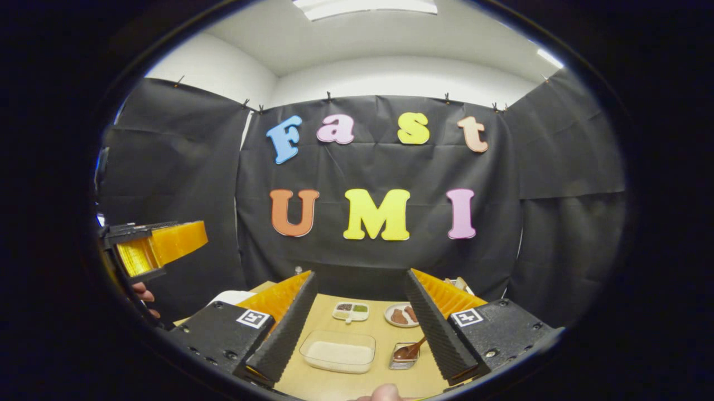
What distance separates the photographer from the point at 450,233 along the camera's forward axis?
0.888 metres

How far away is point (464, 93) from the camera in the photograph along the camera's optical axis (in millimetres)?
1077

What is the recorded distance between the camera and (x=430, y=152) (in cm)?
99.8

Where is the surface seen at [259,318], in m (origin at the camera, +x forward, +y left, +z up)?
(0.060, 0.049, -0.065)

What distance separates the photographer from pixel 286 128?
113.5cm

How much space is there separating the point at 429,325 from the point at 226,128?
4.706 ft

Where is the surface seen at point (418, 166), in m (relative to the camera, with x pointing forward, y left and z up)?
(1.001, -0.355, 0.254)

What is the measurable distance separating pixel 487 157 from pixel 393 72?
1341 millimetres

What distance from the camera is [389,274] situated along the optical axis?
2.982ft

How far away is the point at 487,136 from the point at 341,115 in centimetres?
106.1

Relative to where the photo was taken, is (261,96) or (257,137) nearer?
(257,137)

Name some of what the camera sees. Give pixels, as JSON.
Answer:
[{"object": "silvery holder", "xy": [401, 365]}, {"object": "pale wood table", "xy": [335, 384]}]

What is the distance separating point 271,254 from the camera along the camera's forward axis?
40.06 inches

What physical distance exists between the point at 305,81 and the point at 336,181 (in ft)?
5.178

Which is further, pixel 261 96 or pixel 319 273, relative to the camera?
pixel 261 96

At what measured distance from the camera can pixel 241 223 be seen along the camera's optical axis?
1071 mm

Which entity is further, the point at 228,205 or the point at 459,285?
the point at 228,205

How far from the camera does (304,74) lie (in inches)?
60.69
